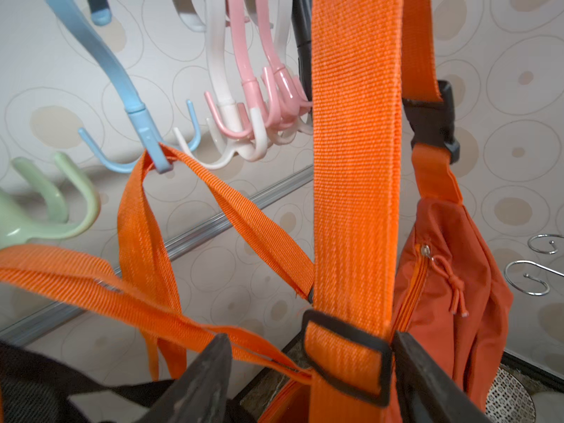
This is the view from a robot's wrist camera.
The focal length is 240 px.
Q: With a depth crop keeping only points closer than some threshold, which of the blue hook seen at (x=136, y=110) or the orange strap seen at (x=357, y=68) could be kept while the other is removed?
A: the orange strap
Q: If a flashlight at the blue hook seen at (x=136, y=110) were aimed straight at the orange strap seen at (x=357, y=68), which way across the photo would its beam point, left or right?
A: right
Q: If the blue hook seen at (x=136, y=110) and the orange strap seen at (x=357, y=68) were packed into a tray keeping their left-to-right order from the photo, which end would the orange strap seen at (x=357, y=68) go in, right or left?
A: right
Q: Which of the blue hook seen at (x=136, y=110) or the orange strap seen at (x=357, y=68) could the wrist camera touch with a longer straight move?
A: the blue hook
